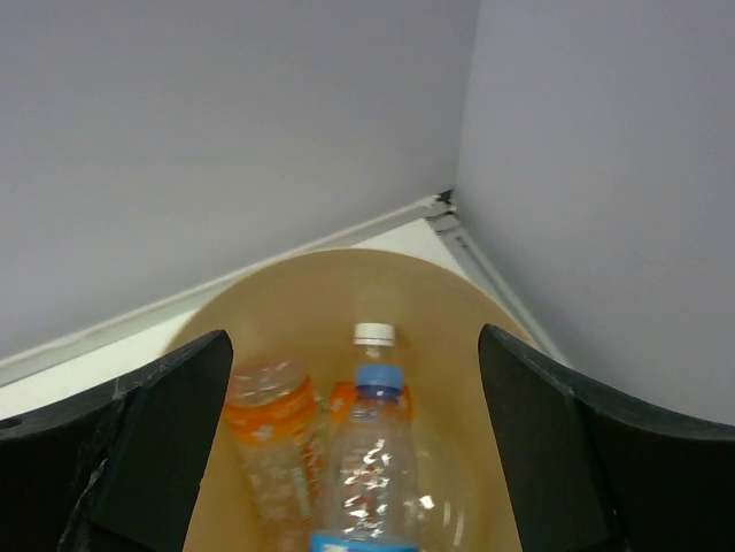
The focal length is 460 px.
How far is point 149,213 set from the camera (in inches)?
19.13

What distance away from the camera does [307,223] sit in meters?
0.602

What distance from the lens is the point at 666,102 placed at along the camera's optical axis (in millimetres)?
308

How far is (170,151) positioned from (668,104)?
423 mm

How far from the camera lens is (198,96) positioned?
0.414m

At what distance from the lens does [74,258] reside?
0.485 meters

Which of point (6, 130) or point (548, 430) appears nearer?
point (548, 430)

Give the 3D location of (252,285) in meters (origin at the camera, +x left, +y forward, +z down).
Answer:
(0.077, 0.296, 0.004)

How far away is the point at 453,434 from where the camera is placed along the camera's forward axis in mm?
339

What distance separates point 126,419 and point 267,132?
43.2 centimetres

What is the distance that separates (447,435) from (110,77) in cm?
39.6

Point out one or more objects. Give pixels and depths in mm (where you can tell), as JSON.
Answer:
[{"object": "bin", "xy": [459, 311], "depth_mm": 288}, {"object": "orange-labelled bottle", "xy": [269, 430], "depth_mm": 289}, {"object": "blue-capped clear bottle", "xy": [373, 454]}]

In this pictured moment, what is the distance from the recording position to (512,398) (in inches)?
4.50

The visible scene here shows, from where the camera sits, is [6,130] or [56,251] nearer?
[6,130]

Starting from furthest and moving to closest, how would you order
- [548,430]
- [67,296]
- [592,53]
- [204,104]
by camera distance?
[67,296], [204,104], [592,53], [548,430]

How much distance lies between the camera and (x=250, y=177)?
1.664 feet

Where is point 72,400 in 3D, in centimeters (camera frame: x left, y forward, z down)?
(5.9, 8.9, 2.4)

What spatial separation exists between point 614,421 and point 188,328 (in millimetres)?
250
